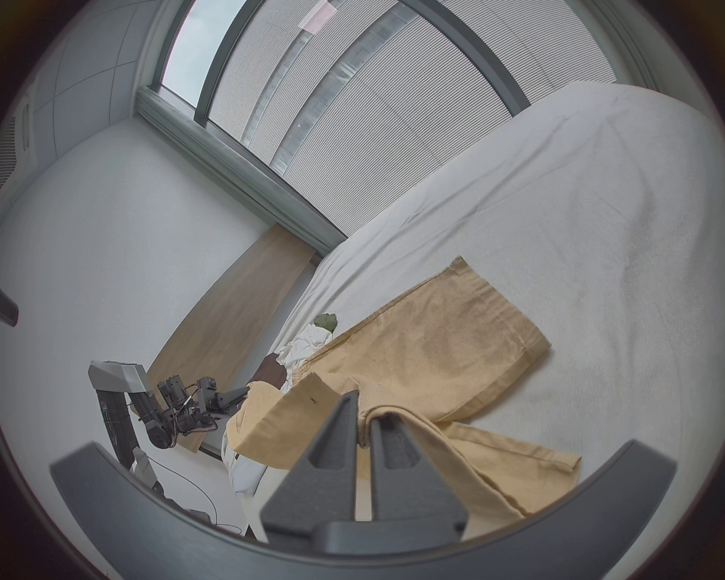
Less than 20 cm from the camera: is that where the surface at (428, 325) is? no
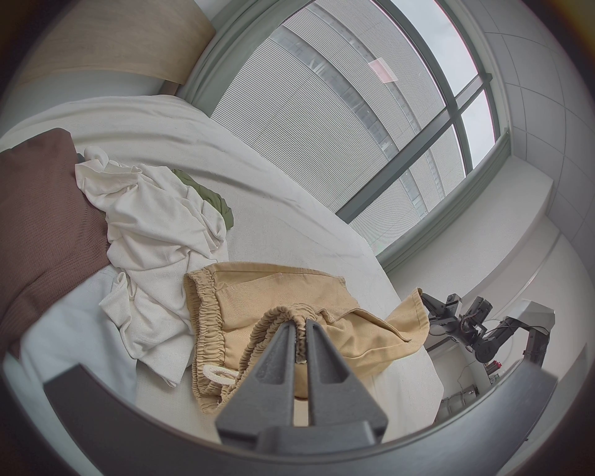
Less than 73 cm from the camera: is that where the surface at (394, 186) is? no
